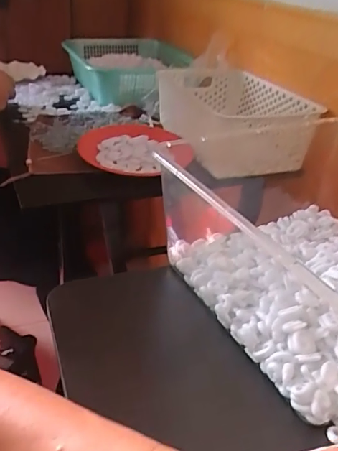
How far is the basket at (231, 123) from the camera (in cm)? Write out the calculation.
Edge pixels: (157, 78), (309, 146)
Real size ≈ 32.3 cm
Size in the image = sqrt((309 - 157)^2 + (146 - 78)^2) = 167 px
Focal length ≈ 430 px
Depth = focal length * real size / size in the image = 430 * 32.3 / 167 = 83.2 cm
